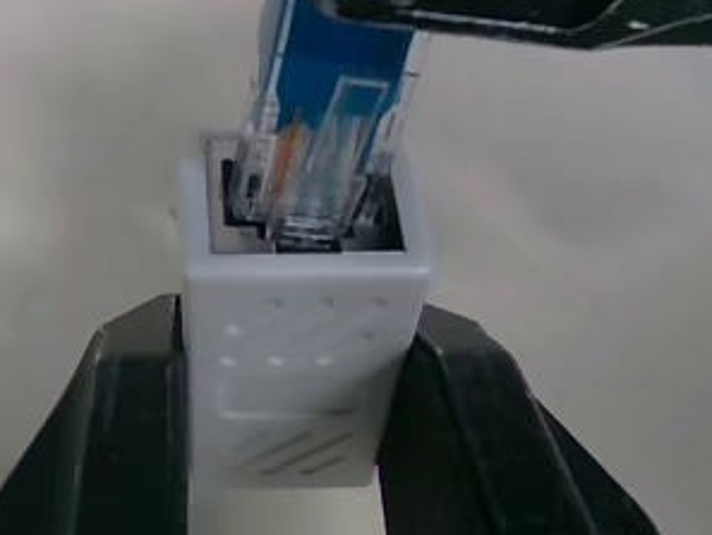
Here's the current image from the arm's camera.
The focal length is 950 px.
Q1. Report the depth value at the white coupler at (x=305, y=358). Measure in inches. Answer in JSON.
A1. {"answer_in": 3.3}

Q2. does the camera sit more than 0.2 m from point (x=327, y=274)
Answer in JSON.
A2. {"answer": false}

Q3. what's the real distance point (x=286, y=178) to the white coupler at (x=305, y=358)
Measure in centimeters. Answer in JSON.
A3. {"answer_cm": 1.6}

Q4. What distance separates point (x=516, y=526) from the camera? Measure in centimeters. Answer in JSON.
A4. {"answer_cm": 6.6}

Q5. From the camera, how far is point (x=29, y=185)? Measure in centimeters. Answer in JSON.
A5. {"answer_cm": 12.2}

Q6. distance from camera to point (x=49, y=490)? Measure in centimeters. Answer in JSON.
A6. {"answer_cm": 6.5}

